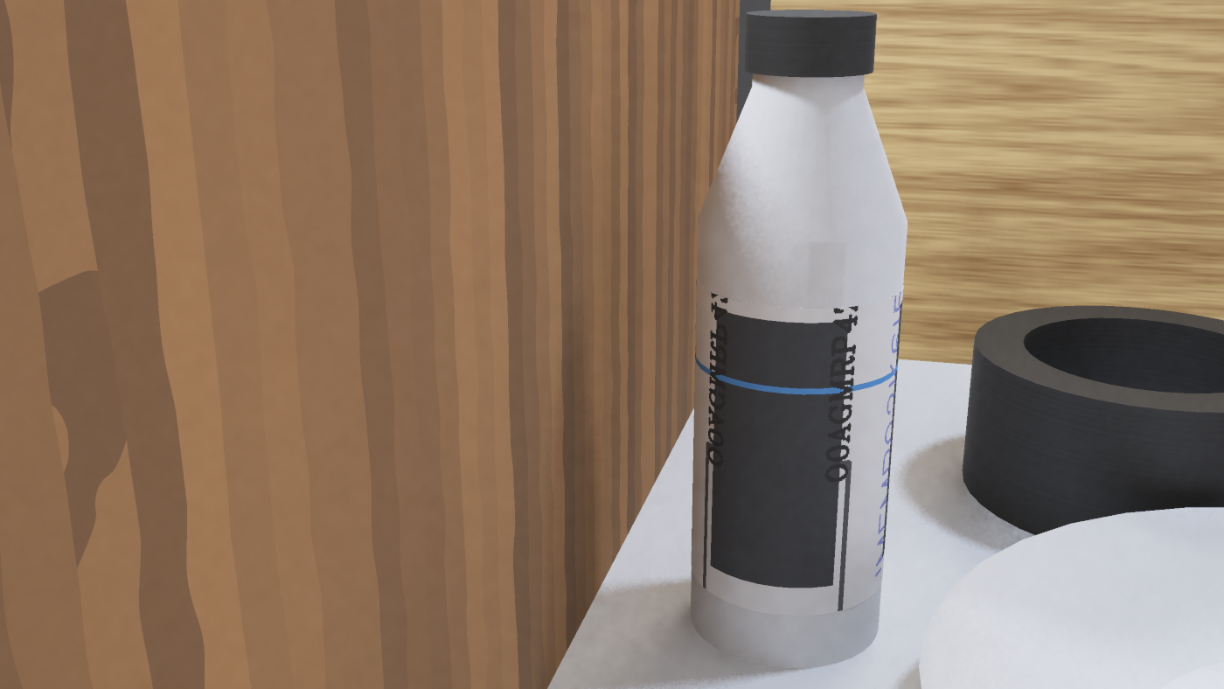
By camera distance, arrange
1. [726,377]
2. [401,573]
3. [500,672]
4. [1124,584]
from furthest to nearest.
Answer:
1. [1124,584]
2. [726,377]
3. [500,672]
4. [401,573]

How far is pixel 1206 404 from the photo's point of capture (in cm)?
35.8

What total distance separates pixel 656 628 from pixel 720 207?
4.55 inches

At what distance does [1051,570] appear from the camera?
0.325m

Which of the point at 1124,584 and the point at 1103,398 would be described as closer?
the point at 1124,584

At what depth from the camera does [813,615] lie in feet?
1.023

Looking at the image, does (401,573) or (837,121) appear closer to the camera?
(401,573)

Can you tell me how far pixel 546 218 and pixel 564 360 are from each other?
0.039m

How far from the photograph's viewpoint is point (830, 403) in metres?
0.294

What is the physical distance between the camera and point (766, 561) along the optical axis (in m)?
0.308

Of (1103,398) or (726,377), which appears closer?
(726,377)

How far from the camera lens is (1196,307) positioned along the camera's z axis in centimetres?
77.6

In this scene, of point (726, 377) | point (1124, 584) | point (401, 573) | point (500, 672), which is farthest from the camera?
point (1124, 584)

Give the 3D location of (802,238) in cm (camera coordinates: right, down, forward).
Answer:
(4.3, -2.4, 28.2)

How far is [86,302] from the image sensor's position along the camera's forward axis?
0.126 m

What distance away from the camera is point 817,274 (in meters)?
0.284

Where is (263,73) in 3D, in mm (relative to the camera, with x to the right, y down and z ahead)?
(-43, -34, 156)

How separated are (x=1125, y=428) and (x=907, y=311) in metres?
0.466

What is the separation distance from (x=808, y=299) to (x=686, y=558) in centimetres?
11.5

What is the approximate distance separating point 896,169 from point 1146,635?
1.695 feet

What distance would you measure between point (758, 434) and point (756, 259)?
43 mm

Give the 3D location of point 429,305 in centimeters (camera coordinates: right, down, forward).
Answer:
(-3.1, -0.7, 21.5)

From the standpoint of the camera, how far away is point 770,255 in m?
0.285
